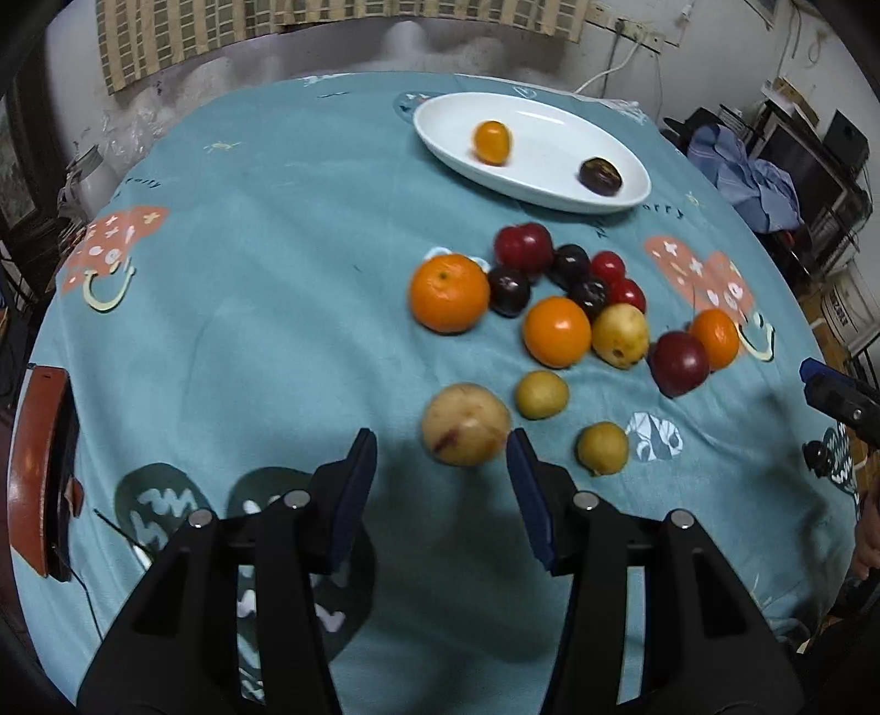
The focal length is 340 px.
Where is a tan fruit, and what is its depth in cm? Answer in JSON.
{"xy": [466, 425], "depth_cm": 14.1}
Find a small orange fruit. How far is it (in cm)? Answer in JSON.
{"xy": [493, 142], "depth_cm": 26.9}
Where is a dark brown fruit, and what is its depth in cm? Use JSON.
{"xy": [601, 176], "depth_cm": 27.1}
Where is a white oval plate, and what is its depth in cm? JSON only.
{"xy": [550, 149], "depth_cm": 32.7}
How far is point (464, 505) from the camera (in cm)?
14.7
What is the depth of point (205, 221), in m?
0.218
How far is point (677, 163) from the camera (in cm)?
38.0
